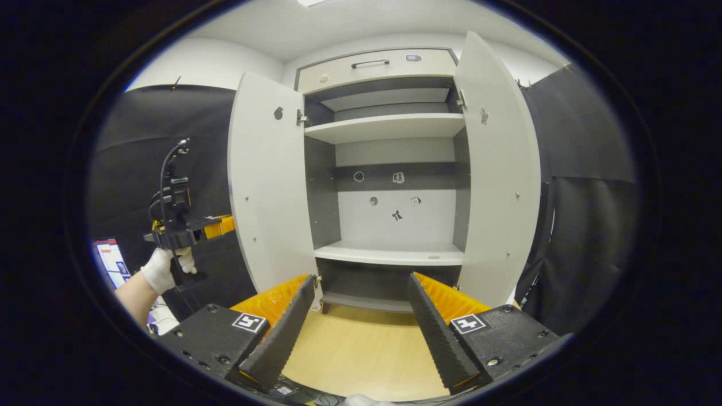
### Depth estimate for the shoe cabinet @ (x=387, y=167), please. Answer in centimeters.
Somewhere near 76.7 centimeters.

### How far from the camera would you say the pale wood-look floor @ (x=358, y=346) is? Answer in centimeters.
It's roughly 48.5 centimeters from the lens.

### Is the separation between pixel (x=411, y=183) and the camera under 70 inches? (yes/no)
Yes.

